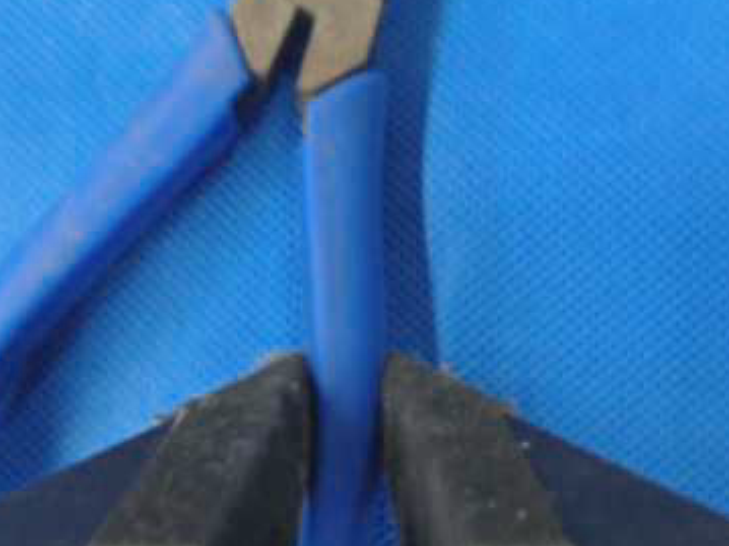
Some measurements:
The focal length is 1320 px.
> Are the camera and the spot at pixel (258,151) less than 85 millimetres apart?
no
> Are the camera and the spot at pixel (74,65) less than 400 millimetres apart?
yes
> Are the camera and the spot at pixel (721,88) less than 310 millimetres apart?
yes
> Are the camera and the spot at pixel (271,475) less than 60 millimetres apart?
no
> Are the camera and the spot at pixel (480,78) less than 80 millimetres apart?
no
> Are the camera and the spot at pixel (713,443) less than 100 millimetres apart?
no
> Tell me the distance between the camera and the spot at pixel (632,5). No need to be exact. Spell it out.
one hundred fifty-five millimetres
> dist the spot at pixel (271,475) to the spot at pixel (632,5)? No need to be exact. Spell it out.
seventy-two millimetres
